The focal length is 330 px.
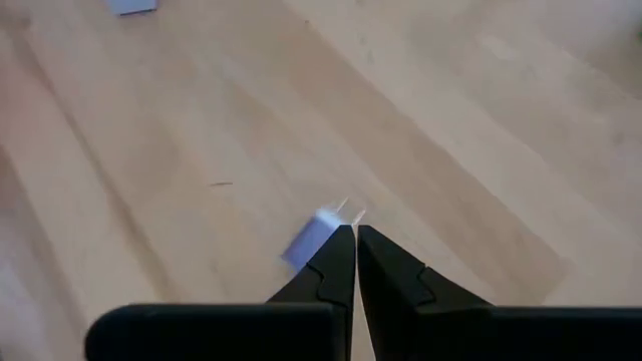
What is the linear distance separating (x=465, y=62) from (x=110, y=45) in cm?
28.1

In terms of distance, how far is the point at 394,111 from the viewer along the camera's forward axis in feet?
0.778

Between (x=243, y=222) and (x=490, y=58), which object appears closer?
(x=243, y=222)

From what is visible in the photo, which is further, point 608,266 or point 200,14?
point 200,14

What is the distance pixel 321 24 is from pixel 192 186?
0.166 metres

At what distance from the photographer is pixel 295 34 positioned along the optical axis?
0.862ft

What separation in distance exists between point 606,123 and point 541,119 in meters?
0.048

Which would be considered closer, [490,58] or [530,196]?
[530,196]

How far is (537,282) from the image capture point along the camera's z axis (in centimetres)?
19.3

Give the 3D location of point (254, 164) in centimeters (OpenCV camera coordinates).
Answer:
(-4.7, -1.1, 21.8)

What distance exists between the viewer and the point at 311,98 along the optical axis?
0.784ft

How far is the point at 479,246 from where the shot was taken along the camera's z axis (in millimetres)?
201

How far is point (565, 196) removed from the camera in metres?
0.215

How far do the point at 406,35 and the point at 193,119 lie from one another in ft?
0.592

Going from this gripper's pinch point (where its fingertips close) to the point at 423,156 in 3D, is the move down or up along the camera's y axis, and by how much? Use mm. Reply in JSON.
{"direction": "up", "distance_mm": 35}

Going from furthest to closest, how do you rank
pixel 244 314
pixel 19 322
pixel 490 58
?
pixel 490 58
pixel 19 322
pixel 244 314

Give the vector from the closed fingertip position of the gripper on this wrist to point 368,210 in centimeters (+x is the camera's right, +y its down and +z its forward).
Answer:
(1.8, 0.0, 9.9)

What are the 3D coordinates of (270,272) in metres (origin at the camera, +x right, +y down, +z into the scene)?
(-0.032, 0.054, 0.192)

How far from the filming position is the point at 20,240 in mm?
195

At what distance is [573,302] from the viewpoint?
189 millimetres

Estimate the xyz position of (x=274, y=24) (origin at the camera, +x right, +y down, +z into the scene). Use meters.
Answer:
(-0.041, -0.128, 0.266)

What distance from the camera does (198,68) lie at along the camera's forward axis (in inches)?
9.74

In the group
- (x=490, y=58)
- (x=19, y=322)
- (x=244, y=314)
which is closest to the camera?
(x=244, y=314)

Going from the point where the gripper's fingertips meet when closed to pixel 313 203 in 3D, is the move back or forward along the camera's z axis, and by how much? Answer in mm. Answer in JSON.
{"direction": "forward", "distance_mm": 100}

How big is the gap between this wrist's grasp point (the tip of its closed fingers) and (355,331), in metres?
0.098

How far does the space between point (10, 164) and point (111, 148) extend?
64 mm

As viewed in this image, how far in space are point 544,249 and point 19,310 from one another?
1.015 feet
